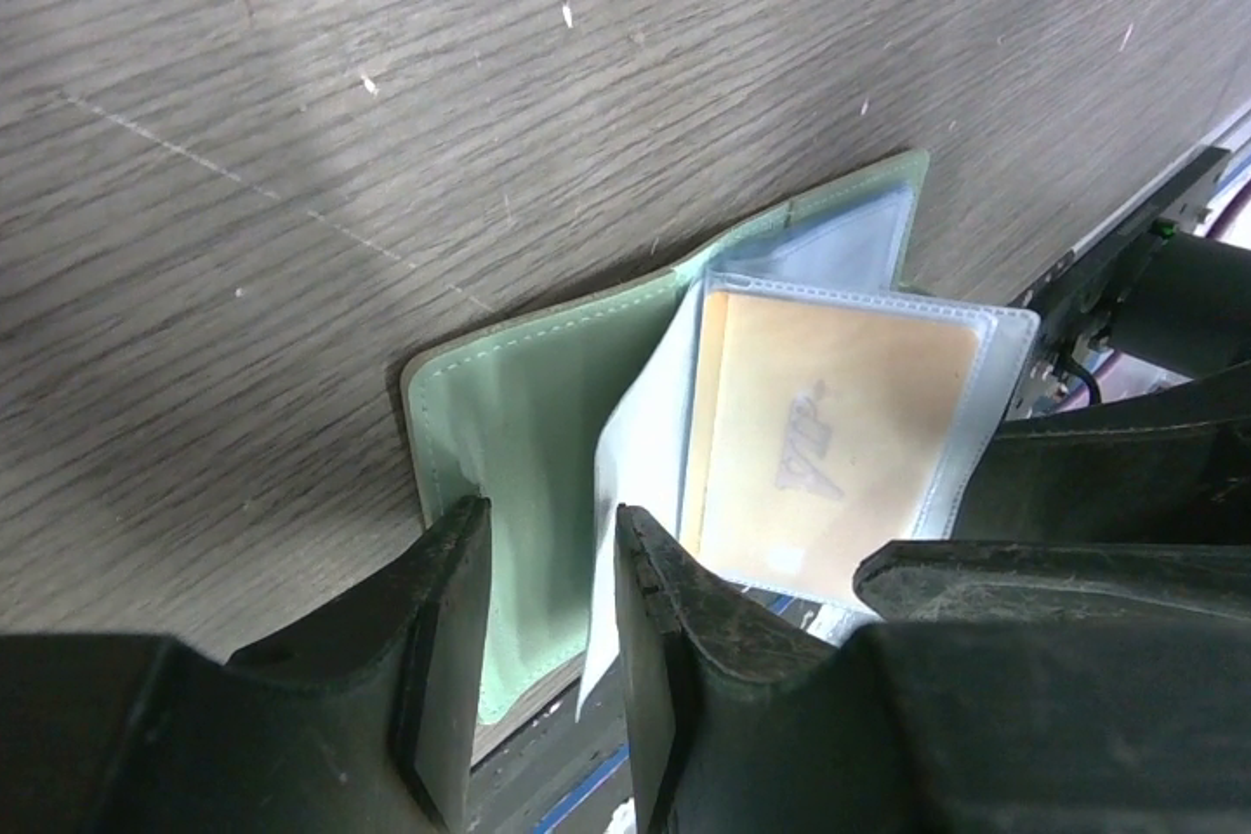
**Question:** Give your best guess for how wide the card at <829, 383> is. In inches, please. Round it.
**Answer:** around 2in

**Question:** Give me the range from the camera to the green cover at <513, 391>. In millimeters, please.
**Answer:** around 142mm

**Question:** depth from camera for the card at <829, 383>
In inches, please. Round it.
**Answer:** around 6in

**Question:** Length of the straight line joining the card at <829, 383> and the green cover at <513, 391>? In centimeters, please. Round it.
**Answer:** around 7cm

